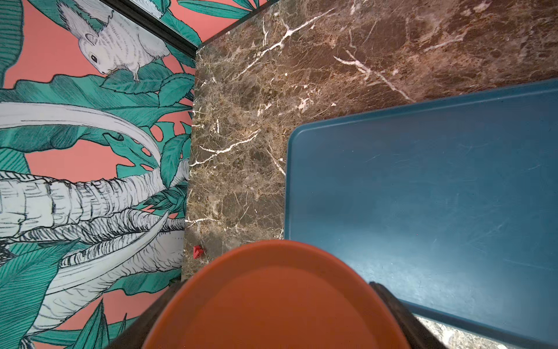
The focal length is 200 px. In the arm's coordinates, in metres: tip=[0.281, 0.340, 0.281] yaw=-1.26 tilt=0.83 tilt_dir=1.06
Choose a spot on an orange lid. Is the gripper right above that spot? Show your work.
Orange lid: pixel (276, 295)
Where the gripper would land: (378, 231)
Error right in the image ≈ 0.005 m (measured in the arm's xy plane; from this camera angle, the point appears left of the landing spot)
Error up in the image ≈ 0.002 m
Image right, in the arm's axes = (cos(yaw), sin(yaw)) = (cos(-1.26), sin(-1.26)) = (0.306, -0.952)
Image up, in the arm's axes = (-sin(yaw), cos(yaw)) = (0.952, 0.306)
Move = error right × image right + error up × image up = 0.005 × (0.306, -0.952) + 0.002 × (0.952, 0.306) = (0.003, -0.004) m
New position = tip + move = (0.281, 0.340) + (0.003, -0.004) = (0.284, 0.336) m
Length of the move = √(0.003² + (-0.004)²) = 0.005 m
Lined up (within 0.02 m)? 0.005 < 0.02, so yes
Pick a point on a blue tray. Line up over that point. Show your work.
Blue tray: pixel (423, 187)
Where the gripper would land: (378, 231)
Error right in the image ≈ 0.060 m
Error up in the image ≈ 0.062 m
Image right, in the arm's axes = (cos(yaw), sin(yaw)) = (cos(-1.26), sin(-1.26)) = (0.306, -0.952)
Image up, in the arm's axes = (-sin(yaw), cos(yaw)) = (0.952, 0.306)
Move = error right × image right + error up × image up = 0.060 × (0.306, -0.952) + 0.062 × (0.952, 0.306) = (0.077, -0.038) m
New position = tip + move = (0.281, 0.340) + (0.077, -0.038) = (0.358, 0.302) m
Length of the move = √(0.077² + (-0.038)²) = 0.086 m
Lined up before the move (within 0.02 m)? 0.086 ≥ 0.02, so no
